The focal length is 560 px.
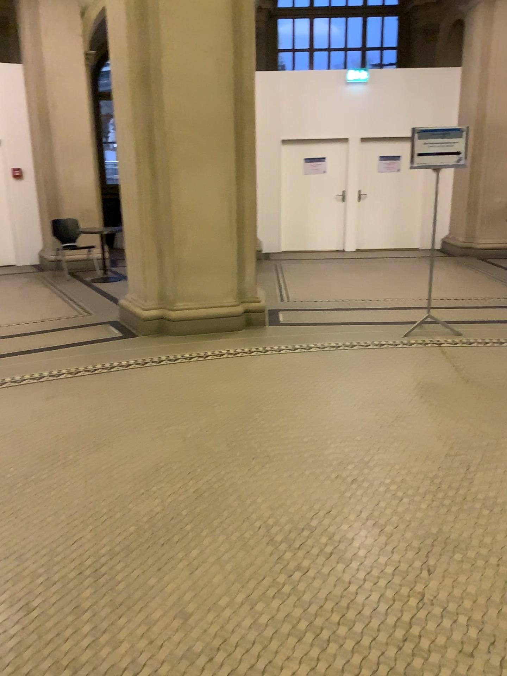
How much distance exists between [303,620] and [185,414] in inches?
68.7

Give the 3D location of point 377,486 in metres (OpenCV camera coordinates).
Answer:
(0.57, 0.71, 2.57)

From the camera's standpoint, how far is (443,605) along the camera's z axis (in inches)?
73.0

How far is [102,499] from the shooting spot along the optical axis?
249 cm

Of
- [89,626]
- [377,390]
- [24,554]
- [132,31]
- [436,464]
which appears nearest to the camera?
[89,626]

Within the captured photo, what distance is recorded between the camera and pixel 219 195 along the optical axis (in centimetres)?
498

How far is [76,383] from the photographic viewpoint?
3.93 metres

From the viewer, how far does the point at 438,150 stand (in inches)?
188

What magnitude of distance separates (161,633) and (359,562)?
753 mm

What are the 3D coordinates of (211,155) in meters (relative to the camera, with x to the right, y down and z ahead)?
(-0.36, -1.52, 4.87)

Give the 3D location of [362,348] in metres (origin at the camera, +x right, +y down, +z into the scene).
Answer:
(0.89, 0.15, 4.57)

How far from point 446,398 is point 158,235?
279 centimetres

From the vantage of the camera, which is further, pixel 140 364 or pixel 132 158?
pixel 132 158

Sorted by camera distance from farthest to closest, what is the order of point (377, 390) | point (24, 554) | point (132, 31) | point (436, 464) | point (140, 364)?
point (132, 31) → point (140, 364) → point (377, 390) → point (436, 464) → point (24, 554)

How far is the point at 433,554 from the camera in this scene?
2.10 m

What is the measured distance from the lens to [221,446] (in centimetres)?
299

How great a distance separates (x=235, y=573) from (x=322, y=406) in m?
1.58

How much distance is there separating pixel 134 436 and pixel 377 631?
5.76 feet

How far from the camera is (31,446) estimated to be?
300 centimetres

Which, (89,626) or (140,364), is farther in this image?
(140,364)

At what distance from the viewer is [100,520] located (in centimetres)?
234

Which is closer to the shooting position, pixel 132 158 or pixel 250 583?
pixel 250 583

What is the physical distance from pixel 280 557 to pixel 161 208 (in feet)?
11.5
